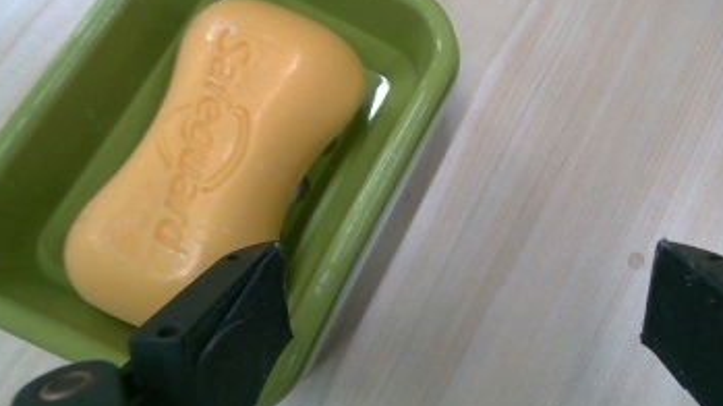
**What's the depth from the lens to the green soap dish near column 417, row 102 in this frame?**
12.2 cm

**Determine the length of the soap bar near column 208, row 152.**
8.9 cm

